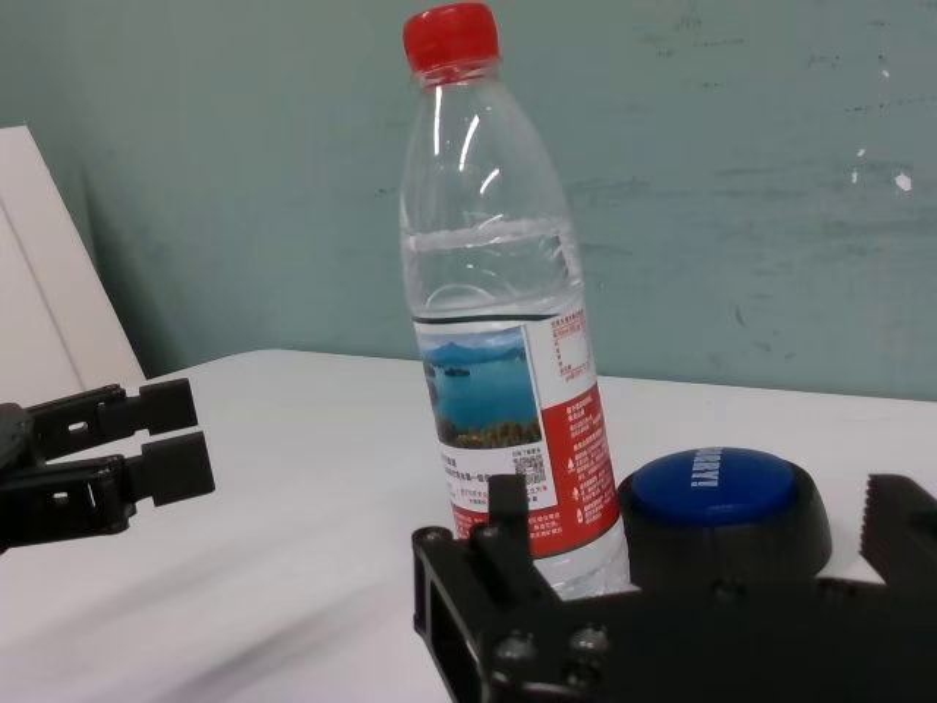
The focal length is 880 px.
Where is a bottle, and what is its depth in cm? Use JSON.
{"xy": [492, 271], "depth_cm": 29.3}
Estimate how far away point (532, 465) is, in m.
0.303
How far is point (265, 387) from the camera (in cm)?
82.8
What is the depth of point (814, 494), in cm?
35.1
